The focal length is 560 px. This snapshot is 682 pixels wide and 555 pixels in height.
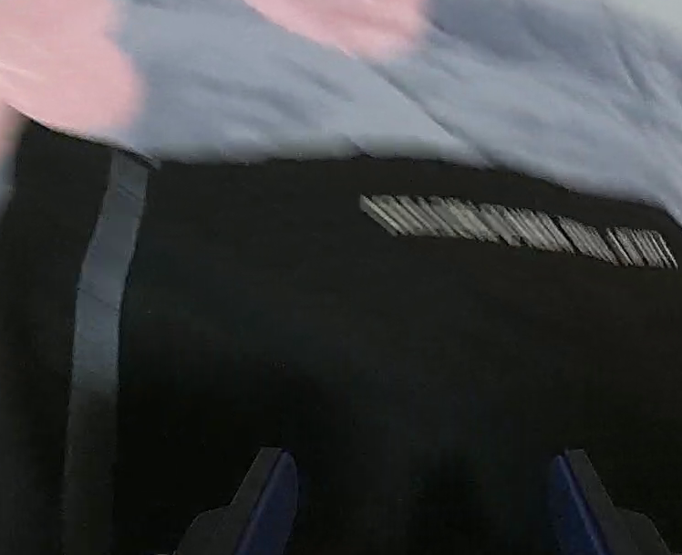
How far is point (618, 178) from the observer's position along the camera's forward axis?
45.6 cm

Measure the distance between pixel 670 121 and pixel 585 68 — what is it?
0.374ft

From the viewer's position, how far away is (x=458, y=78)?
0.480 meters

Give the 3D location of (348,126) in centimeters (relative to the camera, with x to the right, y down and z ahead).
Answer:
(0.4, -11.0, 40.5)

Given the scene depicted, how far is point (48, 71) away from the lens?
1.167 ft

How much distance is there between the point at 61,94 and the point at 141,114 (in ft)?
0.215

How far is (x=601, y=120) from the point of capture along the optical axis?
498 millimetres

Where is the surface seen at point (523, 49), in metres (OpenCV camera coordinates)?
(0.180, -0.237, 0.527)

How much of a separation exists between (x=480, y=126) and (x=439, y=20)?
14.2 cm

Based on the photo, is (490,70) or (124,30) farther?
(490,70)

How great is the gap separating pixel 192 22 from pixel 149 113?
115 mm

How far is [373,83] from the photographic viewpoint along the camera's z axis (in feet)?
1.455

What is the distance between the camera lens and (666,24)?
65.8cm

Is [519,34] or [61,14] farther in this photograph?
[519,34]

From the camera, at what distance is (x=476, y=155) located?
0.427 m

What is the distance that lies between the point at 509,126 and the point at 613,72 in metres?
0.204

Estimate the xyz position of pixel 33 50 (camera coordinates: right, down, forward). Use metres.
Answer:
(-0.242, -0.173, 0.362)

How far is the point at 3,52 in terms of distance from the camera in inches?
13.99

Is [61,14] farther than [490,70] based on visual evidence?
No

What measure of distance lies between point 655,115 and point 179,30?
1.594 ft

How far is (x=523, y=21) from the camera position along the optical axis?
0.530 m
